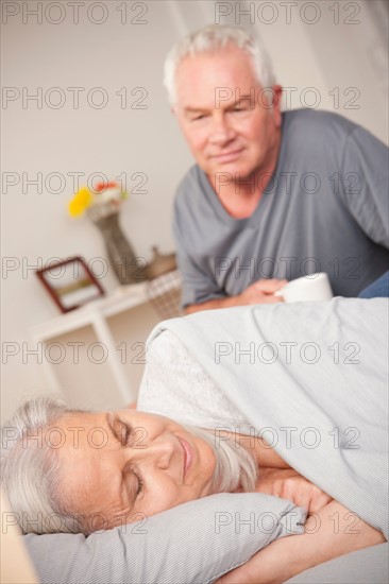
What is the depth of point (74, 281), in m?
3.117
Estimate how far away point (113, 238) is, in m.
3.275
